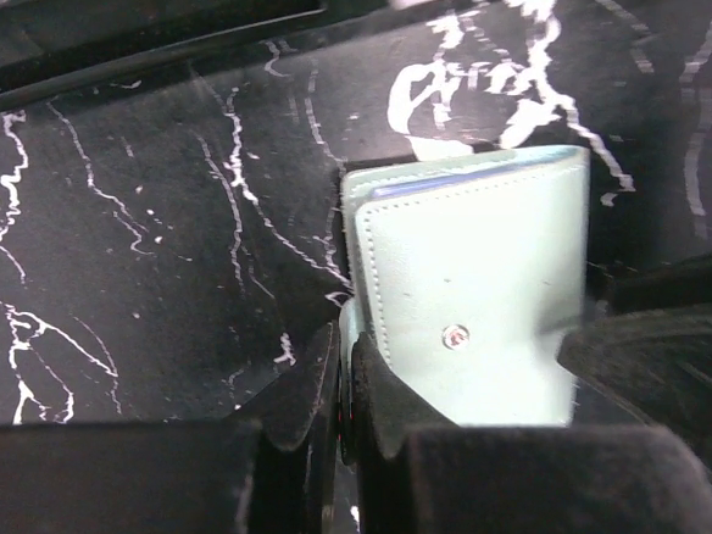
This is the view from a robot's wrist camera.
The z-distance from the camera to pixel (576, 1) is 141 mm.
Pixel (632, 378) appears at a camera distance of 133 mm.
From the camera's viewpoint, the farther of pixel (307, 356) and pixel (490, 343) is pixel (490, 343).
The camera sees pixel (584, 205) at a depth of 156 mm.
